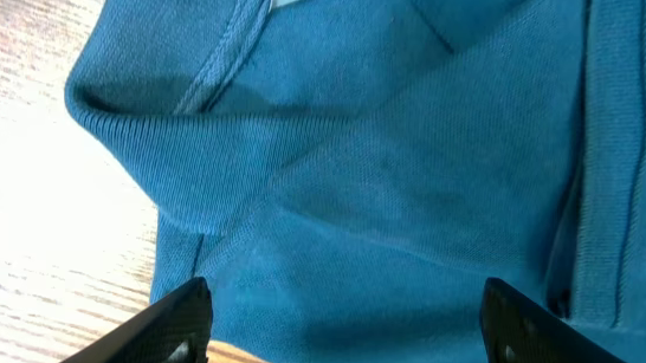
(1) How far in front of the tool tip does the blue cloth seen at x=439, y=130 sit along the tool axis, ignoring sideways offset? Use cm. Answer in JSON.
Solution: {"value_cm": 4.1}
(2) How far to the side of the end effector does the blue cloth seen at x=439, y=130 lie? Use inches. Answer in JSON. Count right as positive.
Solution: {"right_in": 1.1}
